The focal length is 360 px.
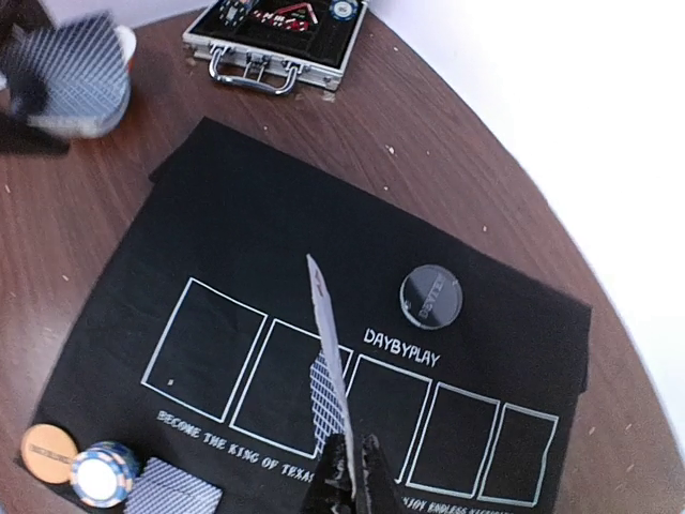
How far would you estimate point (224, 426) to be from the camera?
0.808 ft

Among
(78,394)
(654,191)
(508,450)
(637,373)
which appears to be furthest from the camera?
(637,373)

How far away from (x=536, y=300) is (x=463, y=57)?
0.349 metres

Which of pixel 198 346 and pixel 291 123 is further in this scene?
pixel 291 123

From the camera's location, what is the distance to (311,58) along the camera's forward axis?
0.377 metres

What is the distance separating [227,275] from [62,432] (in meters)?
0.195

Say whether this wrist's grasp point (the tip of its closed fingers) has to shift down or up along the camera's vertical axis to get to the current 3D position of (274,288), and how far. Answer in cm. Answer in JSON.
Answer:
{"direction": "up", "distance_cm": 2.6}

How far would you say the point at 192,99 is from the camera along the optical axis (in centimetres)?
35.8

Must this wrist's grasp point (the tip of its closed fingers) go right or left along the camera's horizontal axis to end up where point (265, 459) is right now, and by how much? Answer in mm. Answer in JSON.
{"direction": "left", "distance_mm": 65}

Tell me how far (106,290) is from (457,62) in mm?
519

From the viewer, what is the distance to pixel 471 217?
39.0 centimetres

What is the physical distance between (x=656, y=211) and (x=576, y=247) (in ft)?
0.412

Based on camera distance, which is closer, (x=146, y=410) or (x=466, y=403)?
(x=146, y=410)

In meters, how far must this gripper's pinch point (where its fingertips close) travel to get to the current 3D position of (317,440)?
0.194

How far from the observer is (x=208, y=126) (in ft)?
1.082

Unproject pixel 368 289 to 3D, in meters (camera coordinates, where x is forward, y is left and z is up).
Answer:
(0.321, -0.019, -0.031)

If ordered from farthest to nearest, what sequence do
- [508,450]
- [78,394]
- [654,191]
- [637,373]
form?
[637,373] > [654,191] > [508,450] > [78,394]

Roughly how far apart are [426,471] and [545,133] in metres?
0.419

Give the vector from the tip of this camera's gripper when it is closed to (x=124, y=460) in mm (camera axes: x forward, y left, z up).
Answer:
(89, 148, -81)

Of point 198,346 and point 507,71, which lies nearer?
point 198,346

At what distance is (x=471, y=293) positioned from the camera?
0.344 m

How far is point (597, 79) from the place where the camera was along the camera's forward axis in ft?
1.046

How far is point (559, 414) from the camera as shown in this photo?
1.017ft

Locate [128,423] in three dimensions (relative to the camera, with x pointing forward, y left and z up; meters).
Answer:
(0.225, 0.169, -0.131)

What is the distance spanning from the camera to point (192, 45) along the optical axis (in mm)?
365

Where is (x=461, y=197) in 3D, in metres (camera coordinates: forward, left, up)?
(0.398, -0.130, 0.065)

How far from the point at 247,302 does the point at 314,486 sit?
0.769 ft
